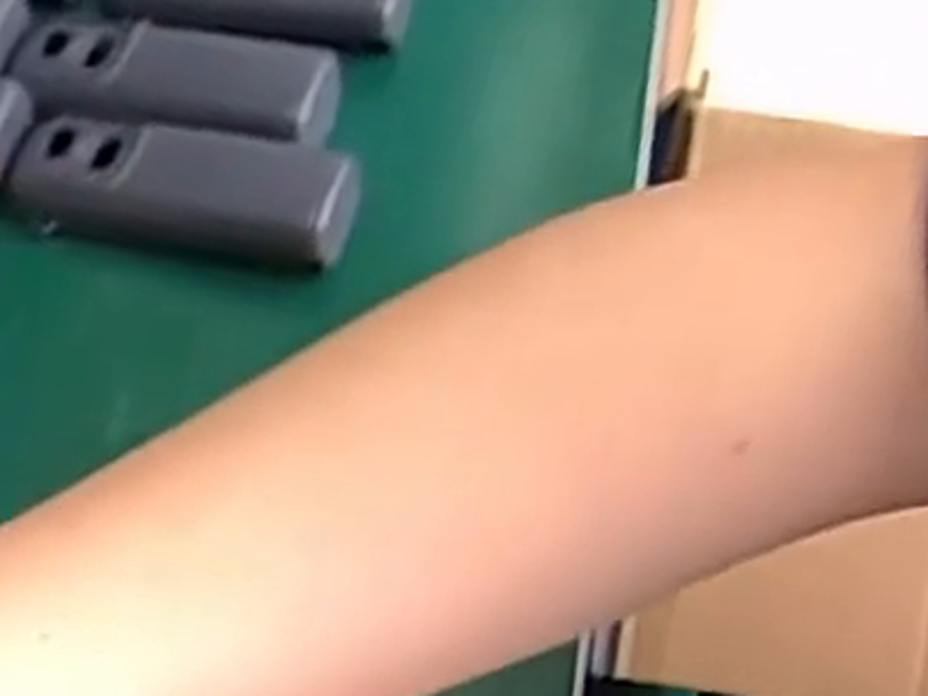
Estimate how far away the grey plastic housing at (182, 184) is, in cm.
53.7
